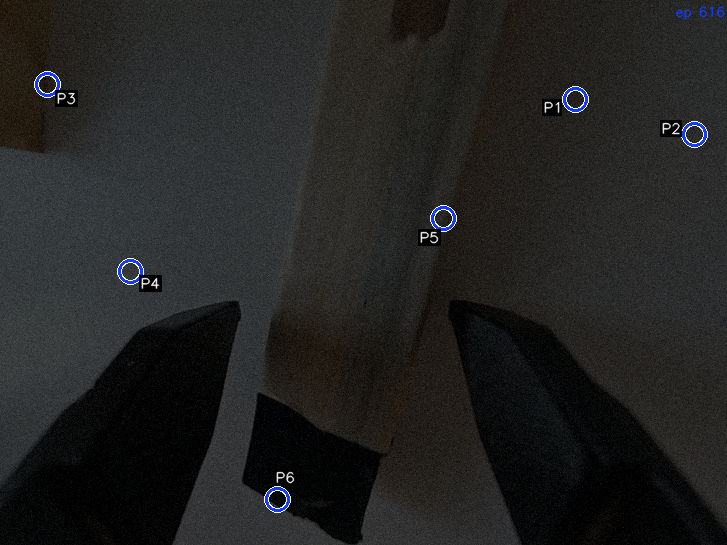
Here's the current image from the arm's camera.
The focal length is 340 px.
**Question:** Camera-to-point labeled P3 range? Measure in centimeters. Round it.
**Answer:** 12

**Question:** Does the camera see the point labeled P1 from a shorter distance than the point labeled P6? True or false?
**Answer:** true

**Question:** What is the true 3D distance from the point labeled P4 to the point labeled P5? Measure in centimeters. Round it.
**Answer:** 11

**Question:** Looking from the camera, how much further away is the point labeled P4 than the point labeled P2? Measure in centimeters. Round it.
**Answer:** 5

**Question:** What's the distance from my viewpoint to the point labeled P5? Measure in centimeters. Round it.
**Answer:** 8

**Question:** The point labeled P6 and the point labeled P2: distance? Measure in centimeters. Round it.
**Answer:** 14

